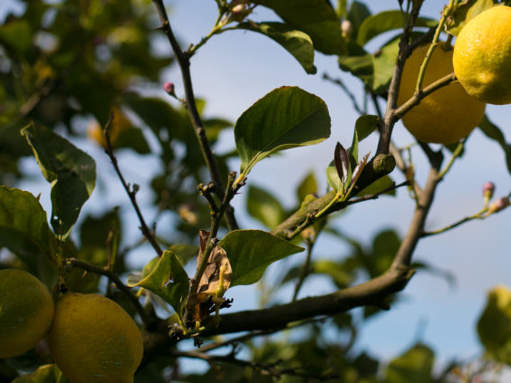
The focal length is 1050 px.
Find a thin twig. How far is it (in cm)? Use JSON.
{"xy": [128, 187], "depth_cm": 77.3}
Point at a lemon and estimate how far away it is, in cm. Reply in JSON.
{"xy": [4, 313], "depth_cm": 64.5}
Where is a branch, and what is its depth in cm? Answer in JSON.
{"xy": [161, 16], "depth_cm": 77.4}
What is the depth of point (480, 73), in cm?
65.1
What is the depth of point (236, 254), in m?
0.673
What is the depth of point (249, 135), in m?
0.741
